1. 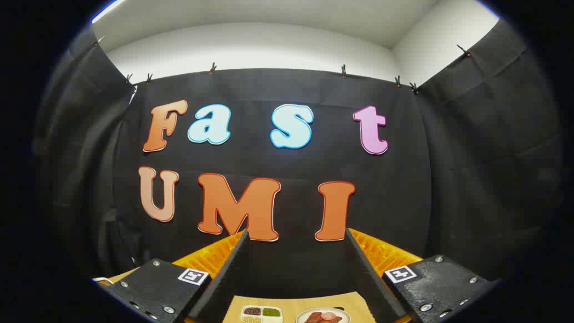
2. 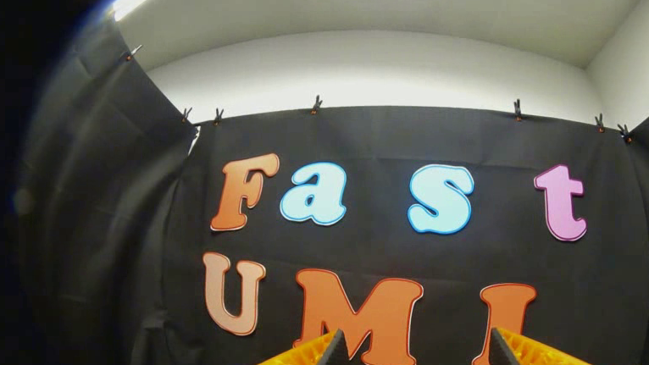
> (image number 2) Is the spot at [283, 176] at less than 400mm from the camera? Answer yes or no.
no
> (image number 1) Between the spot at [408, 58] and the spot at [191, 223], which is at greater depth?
the spot at [408, 58]
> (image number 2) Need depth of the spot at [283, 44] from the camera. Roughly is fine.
1600mm
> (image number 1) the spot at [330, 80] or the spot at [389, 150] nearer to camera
the spot at [389, 150]
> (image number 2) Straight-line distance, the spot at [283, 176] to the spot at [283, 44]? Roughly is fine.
1222mm
